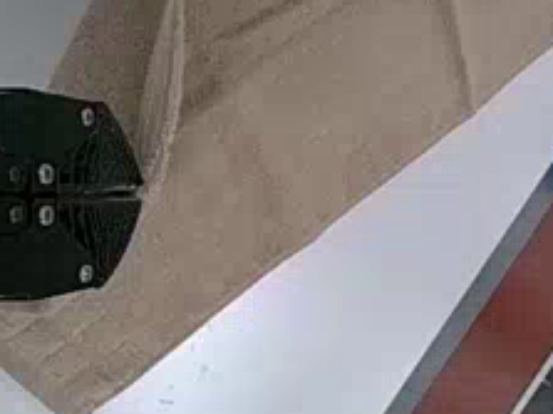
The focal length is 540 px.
Looking at this photo, what's the depth of the spot at (420, 53), in cm? Roughly is fine. Number only.
Answer: 42
Camera-to-spot at (184, 162) range, in cm? Roughly is fine. Number only.
Answer: 36
Identify the one closer to the camera: the spot at (350, 410) or the spot at (154, 107).
Answer: spot at (154, 107)
Determine the distance from the spot at (350, 53) to the spot at (135, 11). In cm, please. Roughly is fine. Number only.
Answer: 15
Are the camera and the spot at (135, 11) less than 22 centimeters apart?
Answer: no
